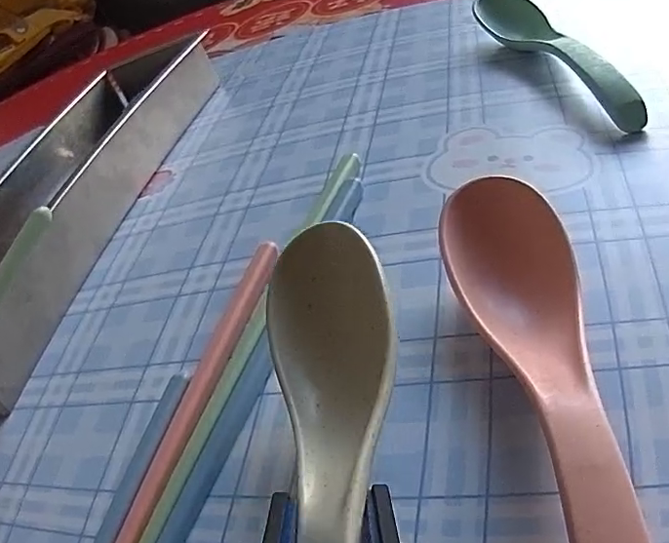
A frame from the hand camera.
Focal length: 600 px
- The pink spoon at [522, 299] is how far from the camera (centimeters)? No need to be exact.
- 16 cm.
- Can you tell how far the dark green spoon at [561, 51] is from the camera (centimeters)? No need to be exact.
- 24 cm.
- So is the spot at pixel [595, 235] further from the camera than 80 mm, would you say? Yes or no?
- Yes.
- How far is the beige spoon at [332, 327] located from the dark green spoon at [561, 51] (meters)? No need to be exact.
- 0.18 m.
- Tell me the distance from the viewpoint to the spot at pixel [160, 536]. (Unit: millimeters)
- 144 mm.
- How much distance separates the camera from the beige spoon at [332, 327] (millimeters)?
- 142 mm.
